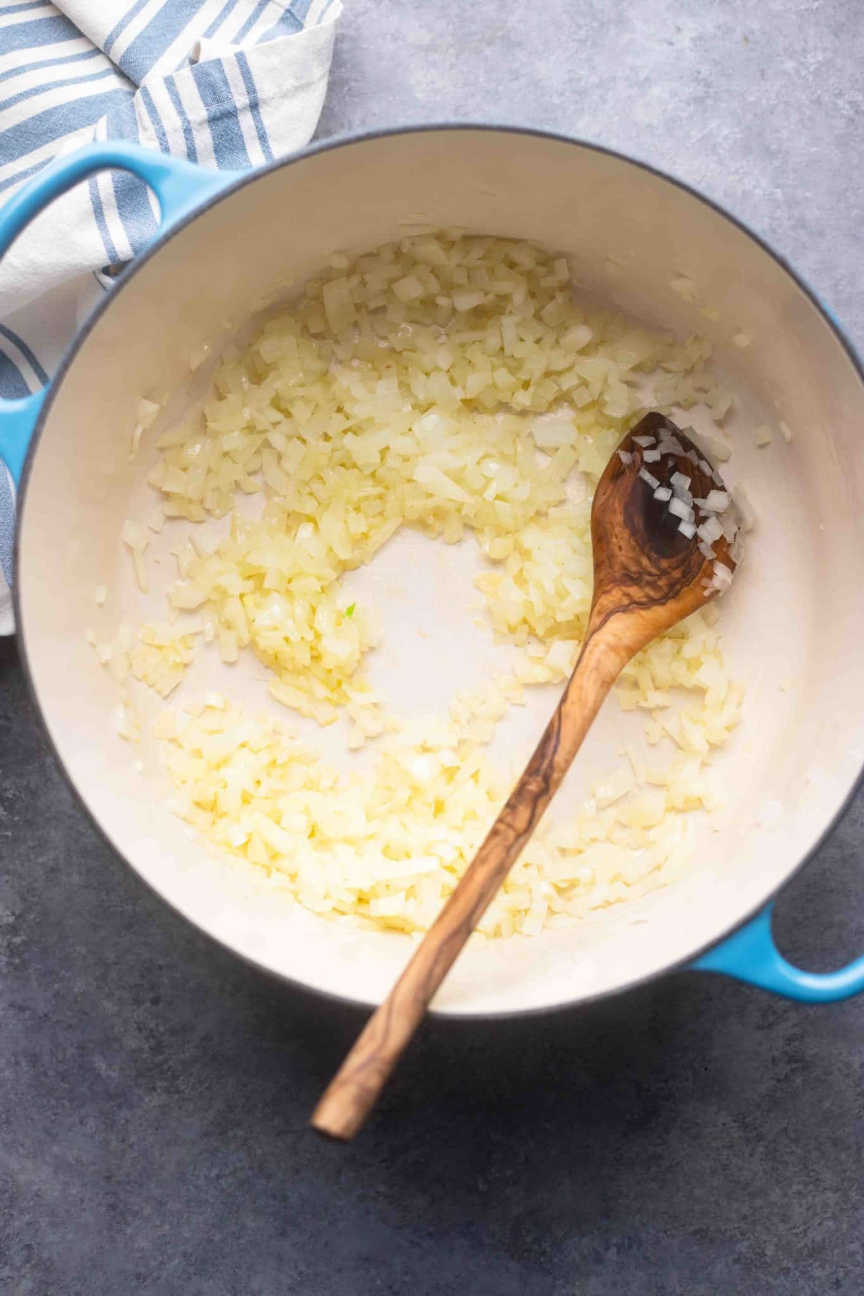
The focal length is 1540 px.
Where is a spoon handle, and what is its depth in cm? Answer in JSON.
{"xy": [471, 889], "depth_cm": 51.8}
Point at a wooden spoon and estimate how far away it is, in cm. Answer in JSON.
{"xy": [613, 636], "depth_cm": 57.6}
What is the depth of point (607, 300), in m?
0.631
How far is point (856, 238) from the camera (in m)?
0.615
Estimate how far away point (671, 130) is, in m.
0.615
